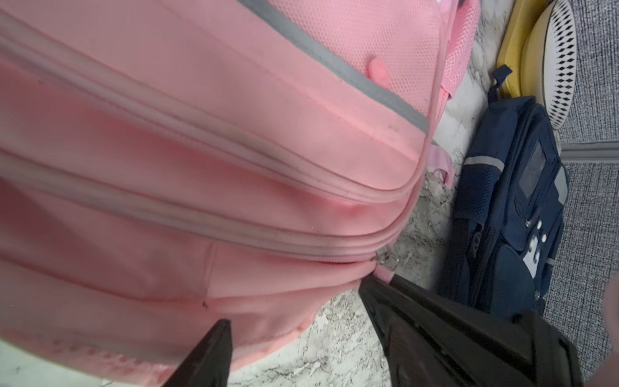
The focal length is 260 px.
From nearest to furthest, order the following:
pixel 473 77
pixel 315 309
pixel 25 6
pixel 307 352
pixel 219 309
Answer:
1. pixel 25 6
2. pixel 219 309
3. pixel 315 309
4. pixel 307 352
5. pixel 473 77

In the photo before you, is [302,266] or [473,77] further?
[473,77]

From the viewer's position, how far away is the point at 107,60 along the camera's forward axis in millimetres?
77

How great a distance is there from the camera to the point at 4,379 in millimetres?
112

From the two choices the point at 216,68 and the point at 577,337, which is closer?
the point at 216,68

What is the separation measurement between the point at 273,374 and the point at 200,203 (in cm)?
16.3

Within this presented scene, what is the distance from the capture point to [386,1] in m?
0.131

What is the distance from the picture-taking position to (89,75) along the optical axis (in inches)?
2.96

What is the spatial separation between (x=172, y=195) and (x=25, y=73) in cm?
5.3

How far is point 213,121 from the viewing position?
94 millimetres

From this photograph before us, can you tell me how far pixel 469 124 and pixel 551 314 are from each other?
0.554 m

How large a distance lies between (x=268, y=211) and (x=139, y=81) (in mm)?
65

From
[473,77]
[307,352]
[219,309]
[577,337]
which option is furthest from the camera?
[577,337]

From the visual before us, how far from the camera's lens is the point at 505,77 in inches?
14.84

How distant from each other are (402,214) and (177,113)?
12.6 centimetres

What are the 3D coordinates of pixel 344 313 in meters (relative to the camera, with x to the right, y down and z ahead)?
(0.032, 0.103, 0.243)

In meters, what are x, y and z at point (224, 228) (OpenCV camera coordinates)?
(-0.035, 0.013, 0.105)

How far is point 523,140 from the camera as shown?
0.357 meters

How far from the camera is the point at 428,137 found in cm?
15.9

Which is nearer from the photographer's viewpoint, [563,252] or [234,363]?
[234,363]

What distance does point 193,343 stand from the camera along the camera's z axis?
4.42 inches

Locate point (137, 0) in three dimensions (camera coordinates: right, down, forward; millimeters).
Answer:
(-55, -58, 79)
